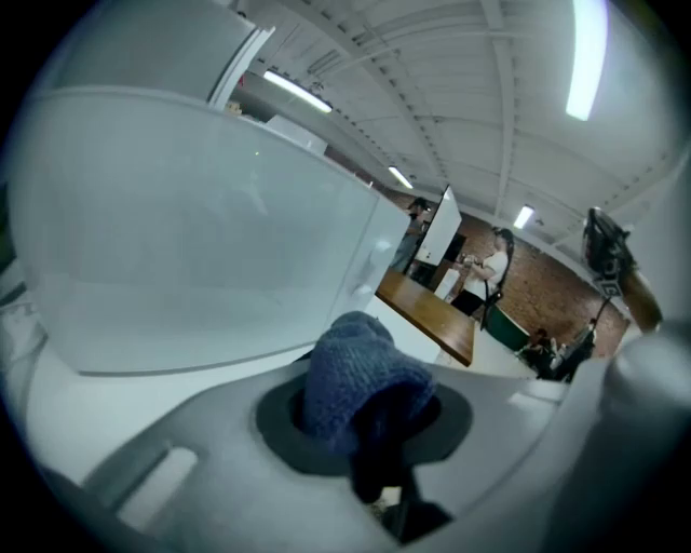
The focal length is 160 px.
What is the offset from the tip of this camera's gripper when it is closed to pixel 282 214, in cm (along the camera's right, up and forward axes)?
(-6.7, 10.5, 1.7)

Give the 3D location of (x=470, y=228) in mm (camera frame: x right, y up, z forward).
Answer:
(3113, 1233, 3648)

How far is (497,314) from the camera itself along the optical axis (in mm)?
2862

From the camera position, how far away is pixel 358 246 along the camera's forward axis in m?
0.209

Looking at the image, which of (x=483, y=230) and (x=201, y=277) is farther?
(x=483, y=230)

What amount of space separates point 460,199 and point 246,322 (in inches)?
208.00

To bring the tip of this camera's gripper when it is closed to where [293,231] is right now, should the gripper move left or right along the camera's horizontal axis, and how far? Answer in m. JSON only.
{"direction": "left", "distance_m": 0.062}

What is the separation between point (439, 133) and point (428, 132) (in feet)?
0.704

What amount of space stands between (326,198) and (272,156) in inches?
2.38

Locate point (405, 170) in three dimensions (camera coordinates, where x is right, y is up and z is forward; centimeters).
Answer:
(150.1, 296.5, 399.2)

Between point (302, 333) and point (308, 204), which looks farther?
point (302, 333)

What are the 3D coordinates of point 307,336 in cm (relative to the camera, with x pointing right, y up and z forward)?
(-7.0, -9.6, 24.0)

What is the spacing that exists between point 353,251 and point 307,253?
2.56 inches

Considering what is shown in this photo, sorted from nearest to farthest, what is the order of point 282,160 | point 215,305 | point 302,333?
point 282,160, point 215,305, point 302,333

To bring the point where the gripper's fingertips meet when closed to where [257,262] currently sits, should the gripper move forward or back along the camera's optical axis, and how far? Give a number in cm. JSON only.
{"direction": "forward", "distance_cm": 2.5}

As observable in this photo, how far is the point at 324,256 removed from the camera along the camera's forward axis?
7.14 inches

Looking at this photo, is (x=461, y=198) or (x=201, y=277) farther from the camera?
(x=461, y=198)

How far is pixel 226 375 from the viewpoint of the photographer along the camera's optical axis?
154mm

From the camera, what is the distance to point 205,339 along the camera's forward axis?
0.131 metres

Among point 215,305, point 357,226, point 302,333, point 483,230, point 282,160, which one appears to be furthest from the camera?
point 483,230

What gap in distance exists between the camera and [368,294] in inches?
11.39

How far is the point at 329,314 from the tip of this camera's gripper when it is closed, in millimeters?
145

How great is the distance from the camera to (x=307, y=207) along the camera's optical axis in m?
0.137

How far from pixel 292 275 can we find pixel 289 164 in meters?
0.106

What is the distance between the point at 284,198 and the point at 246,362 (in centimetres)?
21.1

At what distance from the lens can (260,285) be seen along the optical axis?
14.8 centimetres

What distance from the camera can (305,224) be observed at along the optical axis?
0.476 ft
